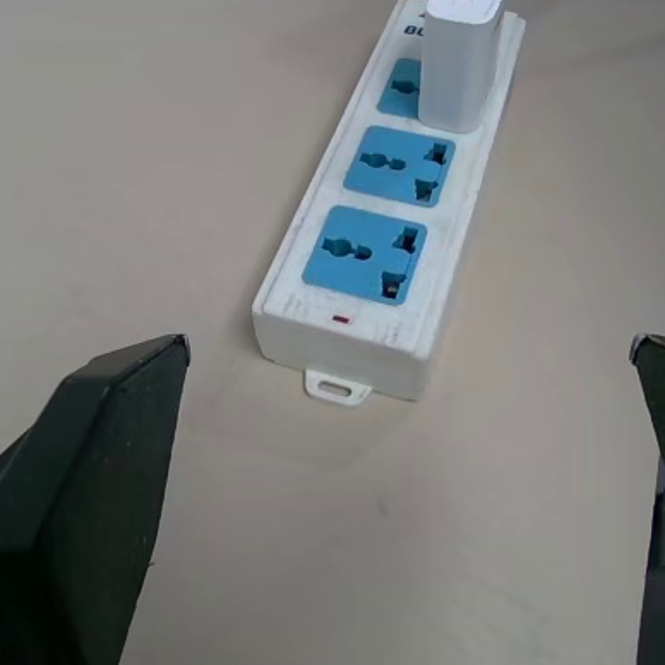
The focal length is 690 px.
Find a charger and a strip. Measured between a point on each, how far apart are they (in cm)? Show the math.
Charger: at (465, 41), depth ≈ 21.6 cm
Strip: at (377, 221), depth ≈ 22.2 cm
Difference in the image plane ≈ 6.3 cm
Depth difference = 22.2 - 21.6 = 0.6 cm
Straight-line distance = √(difference in the image plane² + depth difference²) = √(6.3² + 0.6²) = 6.3 cm
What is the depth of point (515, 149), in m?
0.28
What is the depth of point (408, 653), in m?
0.18
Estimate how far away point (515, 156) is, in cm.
28.0
